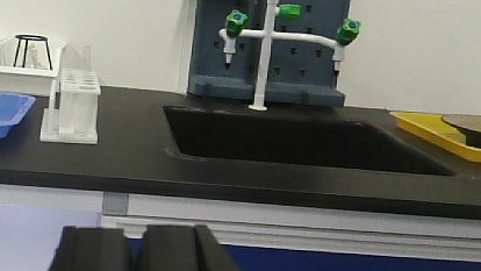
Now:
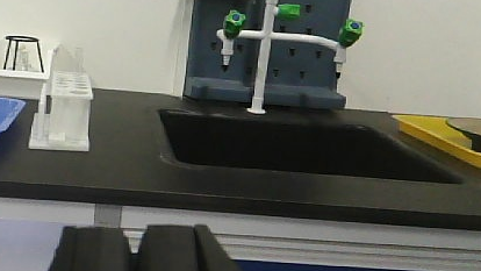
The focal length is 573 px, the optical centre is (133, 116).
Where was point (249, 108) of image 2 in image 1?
[251, 105]
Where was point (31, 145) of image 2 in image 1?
[42, 138]
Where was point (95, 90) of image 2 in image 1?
[103, 87]
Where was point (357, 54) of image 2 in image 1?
[355, 52]
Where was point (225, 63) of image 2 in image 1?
[228, 61]
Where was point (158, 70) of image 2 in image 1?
[163, 68]
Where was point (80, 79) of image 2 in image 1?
[88, 76]
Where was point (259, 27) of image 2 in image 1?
[261, 26]
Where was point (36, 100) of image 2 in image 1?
[46, 96]
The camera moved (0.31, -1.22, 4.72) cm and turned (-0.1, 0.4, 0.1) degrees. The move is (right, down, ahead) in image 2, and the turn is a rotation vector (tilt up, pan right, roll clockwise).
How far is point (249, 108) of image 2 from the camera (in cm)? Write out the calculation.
In image 1: (251, 105)
Lens distortion: small
Without the rotation = (251, 105) rotated by (0.1, -0.4, -0.1) degrees = (247, 104)
Disparity in y = 104 - 108 = -4 px, too small to triangulate
Estimated depth ≈ 143.5 cm
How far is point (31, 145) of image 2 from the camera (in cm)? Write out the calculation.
In image 1: (42, 138)
Lens distortion: small
Without the rotation = (42, 138) rotated by (0.1, -0.4, -0.1) degrees = (38, 137)
Disparity in y = 137 - 145 = -8 px, too small to triangulate
Estimated depth ≈ 96.6 cm
